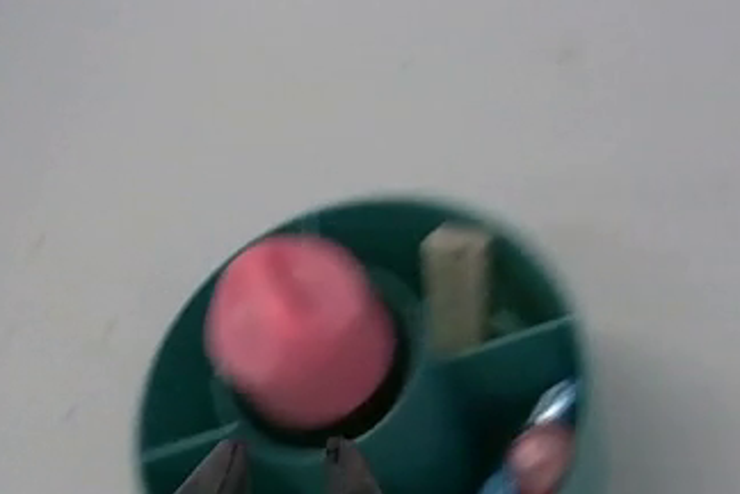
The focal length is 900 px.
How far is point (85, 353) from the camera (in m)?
0.452
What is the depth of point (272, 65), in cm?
50.5
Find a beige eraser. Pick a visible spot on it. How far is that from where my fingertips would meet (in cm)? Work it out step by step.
Where the fingertips would meet: pixel (286, 465), depth ~ 14.9 cm
Beige eraser: pixel (455, 248), depth ~ 29.1 cm
Forward = object depth - fingertip depth = 29.1 - 14.9 = 14.2 cm
Right of the fingertips ~ 4.9 cm
Down from the fingertips ~ -5.2 cm
Distance = sqrt(forward**2 + right**2 + down**2) = sqrt(14.2**2 + 4.9**2 + (-5.2)**2) = 15.9 cm
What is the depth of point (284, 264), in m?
0.227
